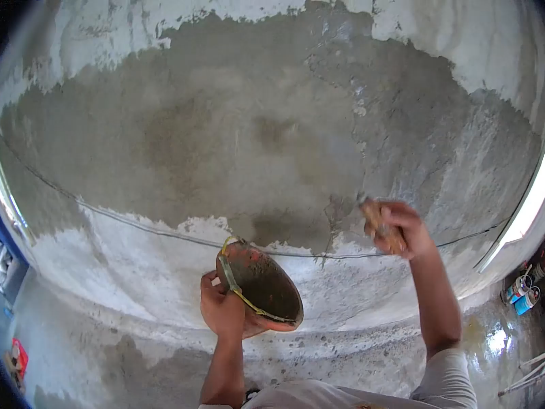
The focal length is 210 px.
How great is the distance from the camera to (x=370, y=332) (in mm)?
1315

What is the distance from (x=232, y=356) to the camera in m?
0.333

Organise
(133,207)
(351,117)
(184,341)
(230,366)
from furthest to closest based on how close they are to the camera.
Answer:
(184,341) > (133,207) > (351,117) > (230,366)

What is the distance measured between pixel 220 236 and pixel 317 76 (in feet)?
1.850

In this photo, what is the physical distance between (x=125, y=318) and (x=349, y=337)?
1.840 m

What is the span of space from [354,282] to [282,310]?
45.6cm

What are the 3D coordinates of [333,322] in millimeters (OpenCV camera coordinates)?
(408, 799, 1222)

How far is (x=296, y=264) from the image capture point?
2.598 feet

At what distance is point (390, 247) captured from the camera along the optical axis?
319 millimetres

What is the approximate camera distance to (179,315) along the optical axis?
1186 mm

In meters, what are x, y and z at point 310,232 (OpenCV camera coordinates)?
(0.126, 0.094, 0.687)

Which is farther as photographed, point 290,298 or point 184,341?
point 184,341

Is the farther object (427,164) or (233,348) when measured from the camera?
(427,164)

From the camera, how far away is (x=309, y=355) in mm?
1236

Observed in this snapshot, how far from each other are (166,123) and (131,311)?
1.522 meters

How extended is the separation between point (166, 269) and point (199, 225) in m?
0.367

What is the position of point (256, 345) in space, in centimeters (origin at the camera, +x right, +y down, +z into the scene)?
(-13.3, 103.8, 129.0)

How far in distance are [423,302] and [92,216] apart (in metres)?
1.132

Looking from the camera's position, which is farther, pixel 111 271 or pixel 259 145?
pixel 111 271

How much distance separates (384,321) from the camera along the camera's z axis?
1.314 m

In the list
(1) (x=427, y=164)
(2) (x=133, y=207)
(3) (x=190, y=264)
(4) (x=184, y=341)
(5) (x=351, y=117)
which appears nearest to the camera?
(5) (x=351, y=117)

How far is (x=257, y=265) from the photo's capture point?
65.2 cm

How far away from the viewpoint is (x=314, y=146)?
0.507 m
